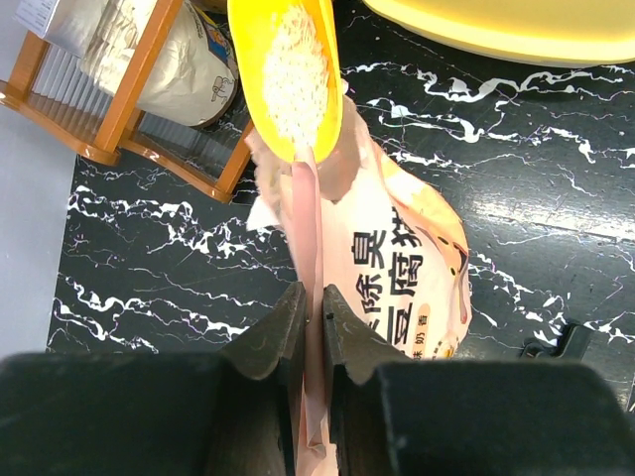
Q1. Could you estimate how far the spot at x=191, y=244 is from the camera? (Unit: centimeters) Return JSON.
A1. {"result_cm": 48.9}

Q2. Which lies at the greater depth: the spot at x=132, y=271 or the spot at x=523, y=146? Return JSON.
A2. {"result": "spot at x=132, y=271"}

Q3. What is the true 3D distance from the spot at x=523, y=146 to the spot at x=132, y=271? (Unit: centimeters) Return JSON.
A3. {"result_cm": 49.1}

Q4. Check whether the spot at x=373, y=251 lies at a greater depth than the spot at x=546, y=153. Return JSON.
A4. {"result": false}

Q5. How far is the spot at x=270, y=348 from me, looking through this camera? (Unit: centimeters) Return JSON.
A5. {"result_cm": 8.2}

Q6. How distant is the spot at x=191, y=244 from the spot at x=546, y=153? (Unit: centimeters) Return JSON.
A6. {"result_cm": 40.5}

